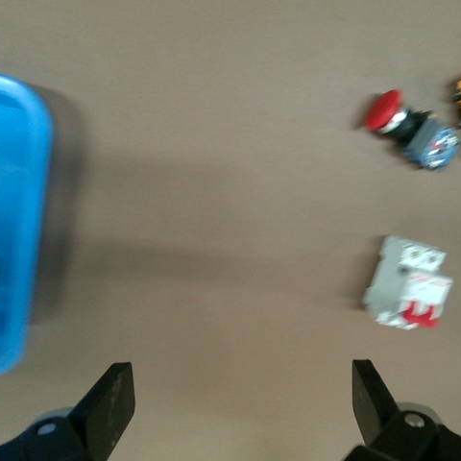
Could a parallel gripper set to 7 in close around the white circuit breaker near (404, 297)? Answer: yes
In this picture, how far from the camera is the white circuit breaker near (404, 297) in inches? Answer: ~12.3 in
